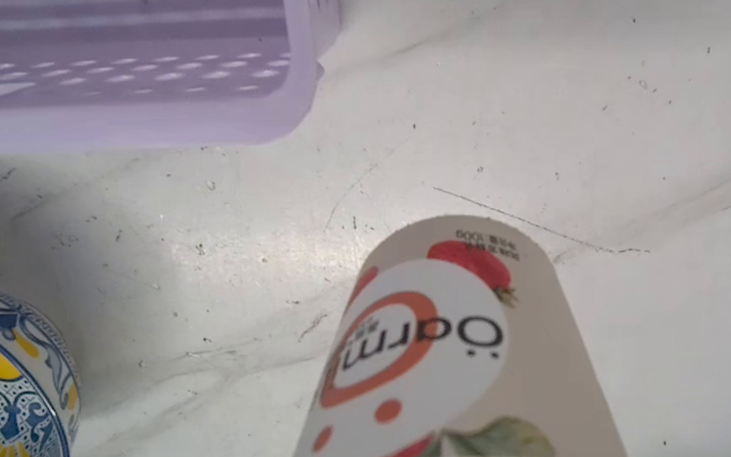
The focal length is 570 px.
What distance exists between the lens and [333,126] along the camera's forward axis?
0.237 m

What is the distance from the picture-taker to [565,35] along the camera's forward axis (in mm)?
208

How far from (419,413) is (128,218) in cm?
22.5

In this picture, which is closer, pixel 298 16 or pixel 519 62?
pixel 298 16

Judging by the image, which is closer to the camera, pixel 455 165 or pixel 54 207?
pixel 455 165

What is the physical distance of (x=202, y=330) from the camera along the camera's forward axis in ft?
0.926

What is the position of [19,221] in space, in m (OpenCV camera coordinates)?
(-0.146, -0.002, 0.276)

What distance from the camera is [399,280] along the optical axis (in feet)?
0.334

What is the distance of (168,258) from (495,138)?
153mm

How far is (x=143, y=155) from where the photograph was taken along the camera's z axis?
0.837 feet

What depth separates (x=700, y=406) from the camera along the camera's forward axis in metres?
0.253

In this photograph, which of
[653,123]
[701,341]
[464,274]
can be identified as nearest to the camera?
[464,274]

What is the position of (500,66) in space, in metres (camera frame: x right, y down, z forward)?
(0.053, -0.058, 0.216)

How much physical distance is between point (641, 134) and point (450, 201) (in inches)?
3.24

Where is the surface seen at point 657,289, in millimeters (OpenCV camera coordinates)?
(132, 26, 237)

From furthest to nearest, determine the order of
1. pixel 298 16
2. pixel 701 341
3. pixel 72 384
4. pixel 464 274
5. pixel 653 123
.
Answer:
pixel 72 384 → pixel 701 341 → pixel 653 123 → pixel 298 16 → pixel 464 274

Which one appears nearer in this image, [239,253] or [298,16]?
[298,16]

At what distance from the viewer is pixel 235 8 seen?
0.225m

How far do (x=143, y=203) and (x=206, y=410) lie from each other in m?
0.103

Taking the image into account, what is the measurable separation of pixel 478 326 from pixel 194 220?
0.651ft

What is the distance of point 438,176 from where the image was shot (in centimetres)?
23.7

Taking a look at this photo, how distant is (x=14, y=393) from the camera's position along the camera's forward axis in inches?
11.78

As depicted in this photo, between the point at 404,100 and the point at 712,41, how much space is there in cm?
12.0
